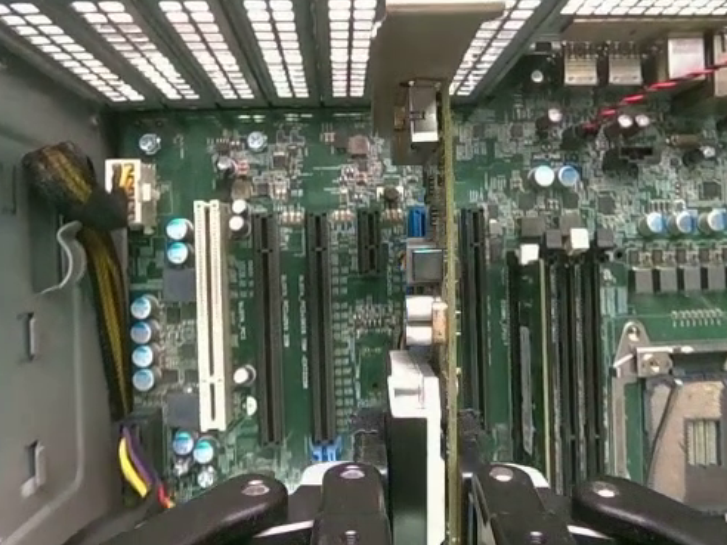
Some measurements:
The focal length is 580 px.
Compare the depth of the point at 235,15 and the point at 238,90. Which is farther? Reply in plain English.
The point at 238,90 lies farther out.
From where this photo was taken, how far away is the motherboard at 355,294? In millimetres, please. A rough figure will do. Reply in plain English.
Somewhere near 234 millimeters.
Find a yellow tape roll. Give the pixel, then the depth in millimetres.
I can't tell, because I don't see any yellow tape roll.
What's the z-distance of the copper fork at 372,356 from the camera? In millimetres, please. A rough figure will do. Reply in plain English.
I can't tell, because I don't see any copper fork.
